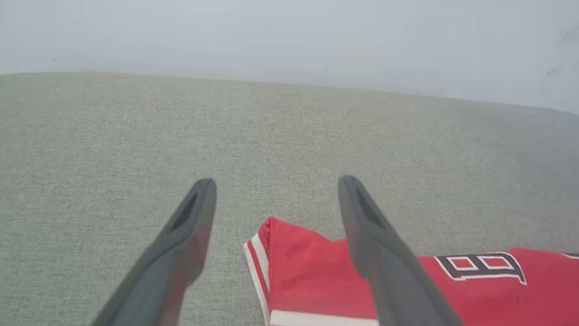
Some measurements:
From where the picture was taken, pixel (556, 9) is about 63.5 cm away.
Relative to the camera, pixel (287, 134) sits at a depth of 35.7 cm.
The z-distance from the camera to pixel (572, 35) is 68.1 cm.
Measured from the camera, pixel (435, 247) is 26.2 cm away.
